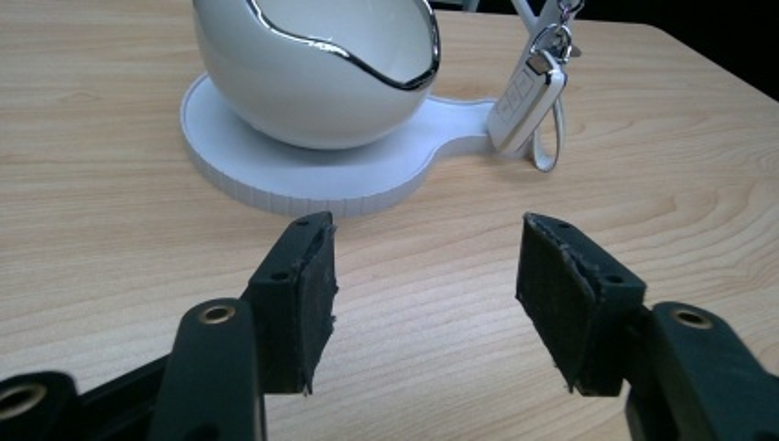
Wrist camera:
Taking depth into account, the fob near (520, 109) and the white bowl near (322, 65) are 0.136m apart.
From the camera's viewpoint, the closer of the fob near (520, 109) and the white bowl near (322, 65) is the white bowl.
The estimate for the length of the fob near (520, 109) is 0.066m.
